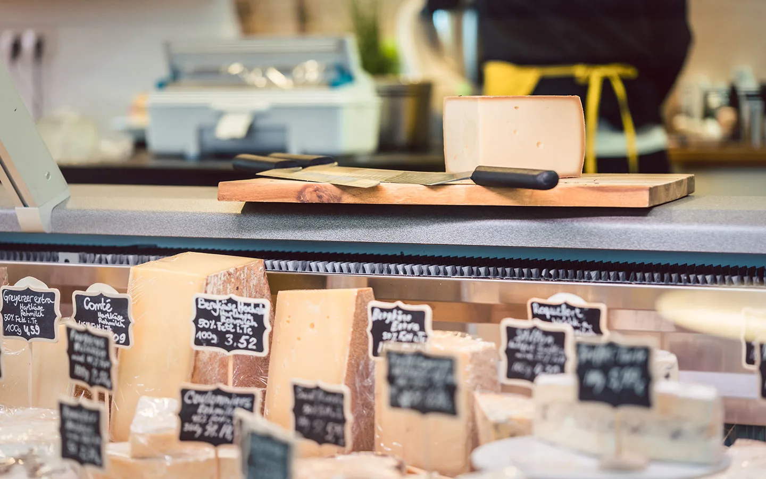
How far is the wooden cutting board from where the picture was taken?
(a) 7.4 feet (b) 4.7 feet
b
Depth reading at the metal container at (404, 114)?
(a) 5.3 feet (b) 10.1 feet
b
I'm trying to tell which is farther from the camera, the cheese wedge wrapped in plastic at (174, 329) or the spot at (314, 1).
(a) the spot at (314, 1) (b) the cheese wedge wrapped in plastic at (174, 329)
a
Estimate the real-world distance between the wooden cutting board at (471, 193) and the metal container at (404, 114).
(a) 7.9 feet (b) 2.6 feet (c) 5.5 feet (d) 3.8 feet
c
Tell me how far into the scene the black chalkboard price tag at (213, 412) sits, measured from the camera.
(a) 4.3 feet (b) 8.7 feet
a
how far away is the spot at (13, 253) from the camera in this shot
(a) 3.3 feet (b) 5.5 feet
b
